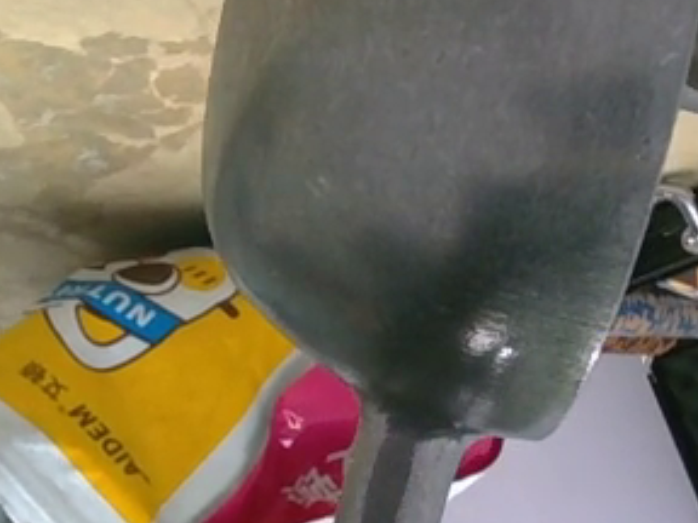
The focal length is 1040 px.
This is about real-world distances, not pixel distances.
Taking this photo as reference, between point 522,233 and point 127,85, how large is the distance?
275 mm

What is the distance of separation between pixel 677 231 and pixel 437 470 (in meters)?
0.478

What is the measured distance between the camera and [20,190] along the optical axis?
42.0cm

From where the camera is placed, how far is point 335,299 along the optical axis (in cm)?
10.7

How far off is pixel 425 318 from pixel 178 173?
33.5 centimetres

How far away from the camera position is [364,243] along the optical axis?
0.103 metres

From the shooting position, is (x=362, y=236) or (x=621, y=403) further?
(x=621, y=403)

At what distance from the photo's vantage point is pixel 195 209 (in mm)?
469

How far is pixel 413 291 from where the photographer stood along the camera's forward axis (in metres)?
0.102

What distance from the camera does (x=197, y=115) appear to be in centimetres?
38.3

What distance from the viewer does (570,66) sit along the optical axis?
0.326 ft

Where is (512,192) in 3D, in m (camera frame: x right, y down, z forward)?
(0.016, -0.006, 0.100)

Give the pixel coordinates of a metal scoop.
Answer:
[468, 83]

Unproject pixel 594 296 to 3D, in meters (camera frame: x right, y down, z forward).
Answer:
(0.025, 0.004, 0.105)

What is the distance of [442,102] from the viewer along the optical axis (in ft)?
0.327

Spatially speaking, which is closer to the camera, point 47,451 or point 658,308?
point 47,451

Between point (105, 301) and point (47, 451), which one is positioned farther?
point (105, 301)

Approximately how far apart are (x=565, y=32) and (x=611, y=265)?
0.93 inches
